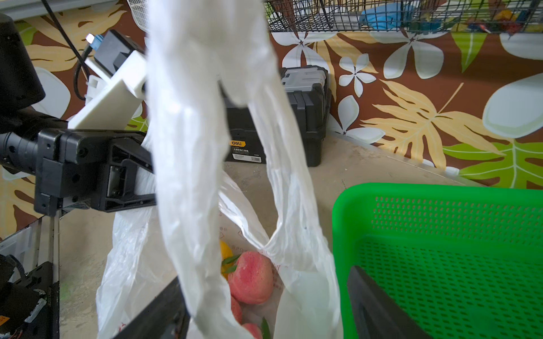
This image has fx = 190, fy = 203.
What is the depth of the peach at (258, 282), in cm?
29.0
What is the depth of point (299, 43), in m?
0.540
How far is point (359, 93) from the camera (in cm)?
49.4
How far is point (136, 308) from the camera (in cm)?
14.7
